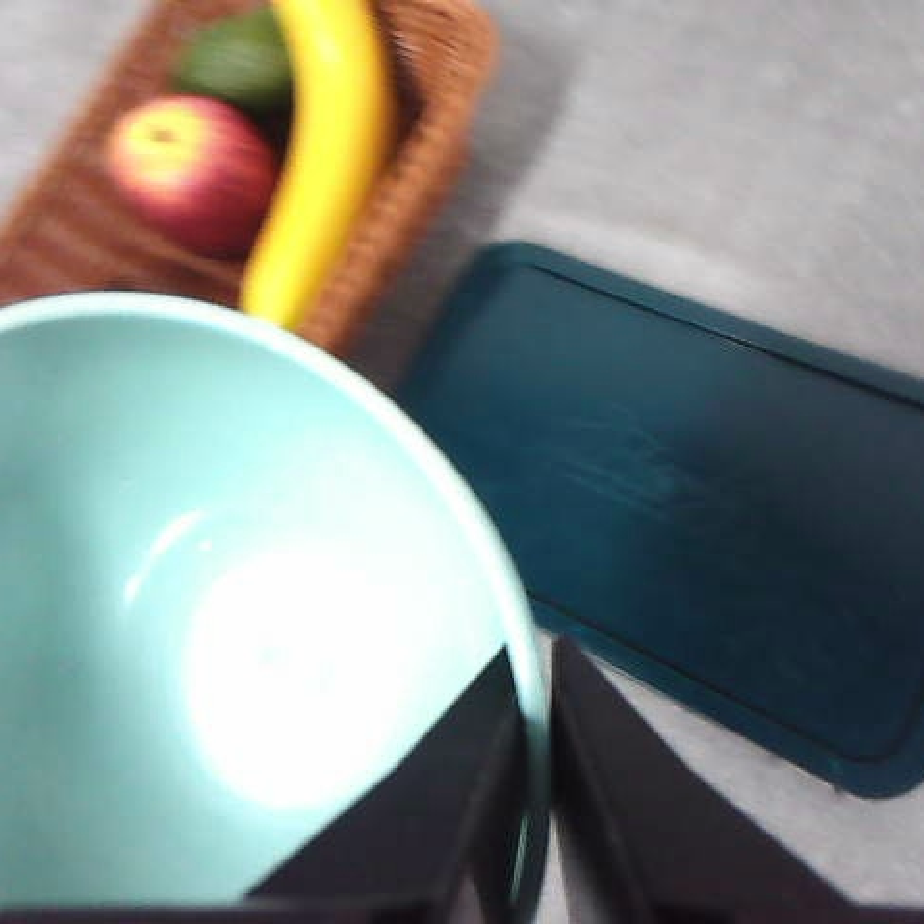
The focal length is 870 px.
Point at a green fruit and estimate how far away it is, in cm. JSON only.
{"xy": [241, 58], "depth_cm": 41.9}
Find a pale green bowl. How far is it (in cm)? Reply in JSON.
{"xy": [195, 638], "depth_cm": 16.5}
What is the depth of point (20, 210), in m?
0.414
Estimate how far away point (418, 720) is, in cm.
15.7
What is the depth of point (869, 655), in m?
0.333
